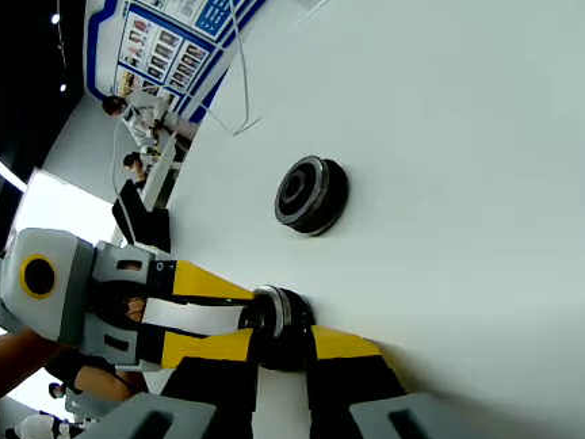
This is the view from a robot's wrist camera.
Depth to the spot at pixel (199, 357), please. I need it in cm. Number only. 8.5
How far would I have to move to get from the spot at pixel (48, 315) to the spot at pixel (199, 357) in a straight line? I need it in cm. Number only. 12.2
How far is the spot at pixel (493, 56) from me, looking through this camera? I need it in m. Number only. 0.092
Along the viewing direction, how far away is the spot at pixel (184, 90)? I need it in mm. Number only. 2990
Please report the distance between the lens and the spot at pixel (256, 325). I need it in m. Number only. 0.133
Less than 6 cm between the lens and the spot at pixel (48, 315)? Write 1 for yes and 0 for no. 0
